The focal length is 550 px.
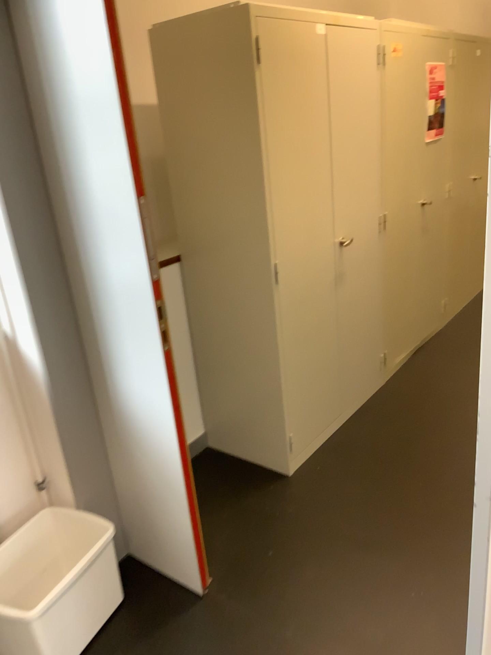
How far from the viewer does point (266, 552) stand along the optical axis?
206 centimetres

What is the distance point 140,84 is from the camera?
2.17 metres

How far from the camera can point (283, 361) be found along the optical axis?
230 centimetres

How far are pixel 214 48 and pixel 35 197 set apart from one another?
33.3 inches

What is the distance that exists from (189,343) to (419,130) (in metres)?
1.86

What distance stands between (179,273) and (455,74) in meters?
2.49

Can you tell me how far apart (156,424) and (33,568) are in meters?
0.76

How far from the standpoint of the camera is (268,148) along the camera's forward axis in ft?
6.84

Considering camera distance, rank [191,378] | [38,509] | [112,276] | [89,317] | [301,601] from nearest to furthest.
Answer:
[112,276]
[89,317]
[301,601]
[38,509]
[191,378]

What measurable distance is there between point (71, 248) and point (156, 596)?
1.24 metres

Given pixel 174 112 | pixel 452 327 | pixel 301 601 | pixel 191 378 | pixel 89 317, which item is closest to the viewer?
pixel 89 317

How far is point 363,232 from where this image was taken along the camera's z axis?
2781 mm

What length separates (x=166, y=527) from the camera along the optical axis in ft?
6.06

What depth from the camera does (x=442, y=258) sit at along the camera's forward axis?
3865mm

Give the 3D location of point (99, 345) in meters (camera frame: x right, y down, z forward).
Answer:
(-0.46, 0.08, 1.74)

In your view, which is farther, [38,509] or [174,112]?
[174,112]

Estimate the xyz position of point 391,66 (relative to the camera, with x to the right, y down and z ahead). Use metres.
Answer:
(0.74, -1.28, 2.77)

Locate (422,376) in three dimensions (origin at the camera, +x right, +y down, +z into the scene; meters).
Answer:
(1.08, 0.34, 3.32)

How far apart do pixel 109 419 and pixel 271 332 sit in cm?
75

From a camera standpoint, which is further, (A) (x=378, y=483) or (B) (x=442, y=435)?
(B) (x=442, y=435)

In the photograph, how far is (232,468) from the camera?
8.49 feet

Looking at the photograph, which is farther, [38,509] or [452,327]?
[452,327]

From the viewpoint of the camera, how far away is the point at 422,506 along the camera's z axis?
87.2 inches
